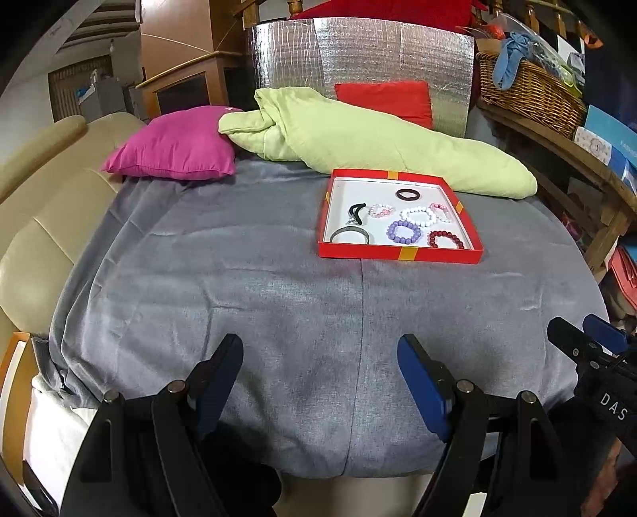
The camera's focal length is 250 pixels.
> Relative to point (454, 393), how far back does point (408, 203) sit?
39.1 cm
> From the camera, how far is point (266, 391)?
24.4 cm
> I want to know how far point (214, 118) is from the camera.
55.2 cm
> Camera distance of point (304, 132)?
49.4 cm
> Give the depth of point (131, 167) relative to the camera.
48.0 cm
> In this picture, how far from the camera is point (481, 137)?
89.0 cm
